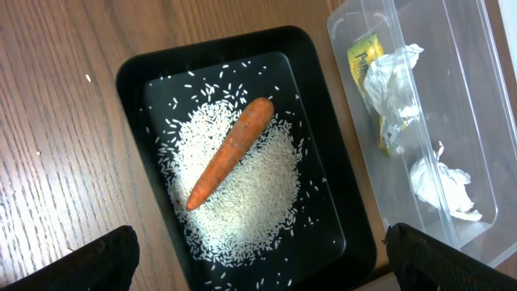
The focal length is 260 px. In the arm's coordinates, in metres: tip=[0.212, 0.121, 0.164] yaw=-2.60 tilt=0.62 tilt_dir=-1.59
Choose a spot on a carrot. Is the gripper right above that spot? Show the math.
Carrot: at (250, 125)
Spot straight below the gripper: (197, 191)
Offset right in the picture ~ 0.046 m
Offset up in the picture ~ 0.063 m
Picture right, in the arm's axes = (cos(yaw), sin(yaw)) = (cos(-2.60), sin(-2.60)) = (-0.857, -0.516)
Picture up, in the arm's axes = (-sin(yaw), cos(yaw)) = (0.516, -0.857)
Move = offset right * picture right + offset up * picture up = 0.046 * (-0.857, -0.516) + 0.063 * (0.516, -0.857) = (-0.007, -0.078) m
New position = tip + move = (0.212, 0.121) + (-0.007, -0.078) = (0.205, 0.043) m
Length of the move = sqrt((-0.007)**2 + (-0.078)**2) = 0.078 m
Lined up (within 0.02 m)? 0.078 >= 0.02, so no
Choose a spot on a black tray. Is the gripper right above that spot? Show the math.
Black tray: at (329, 250)
Spot straight below the gripper: (197, 191)
Offset right in the picture ~ 0.154 m
Offset up in the picture ~ -0.073 m
Picture right, in the arm's axes = (cos(yaw), sin(yaw)) = (cos(-2.60), sin(-2.60)) = (-0.857, -0.516)
Picture up, in the arm's axes = (-sin(yaw), cos(yaw)) = (0.516, -0.857)
Move = offset right * picture right + offset up * picture up = 0.154 * (-0.857, -0.516) + (-0.073) * (0.516, -0.857) = (-0.170, -0.017) m
New position = tip + move = (0.212, 0.121) + (-0.170, -0.017) = (0.042, 0.104) m
Length of the move = sqrt((-0.170)**2 + (-0.017)**2) = 0.171 m
Lined up (within 0.02 m)? 0.171 >= 0.02, so no
